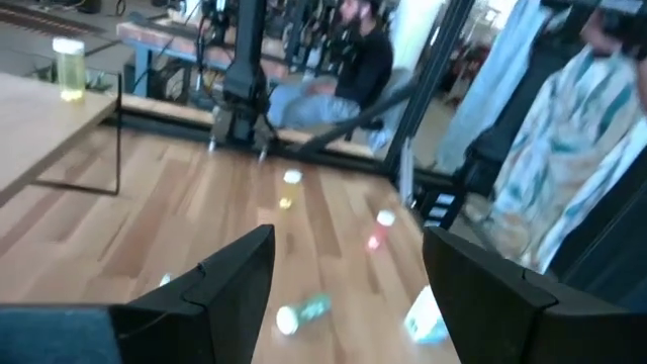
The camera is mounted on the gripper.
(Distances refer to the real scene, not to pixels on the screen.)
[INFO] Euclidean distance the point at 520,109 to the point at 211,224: 784 millimetres
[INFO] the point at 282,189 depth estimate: 626 millimetres
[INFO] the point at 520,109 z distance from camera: 823 millimetres
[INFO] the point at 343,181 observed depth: 728 millimetres
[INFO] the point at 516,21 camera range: 2407 millimetres
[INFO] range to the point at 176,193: 521 millimetres
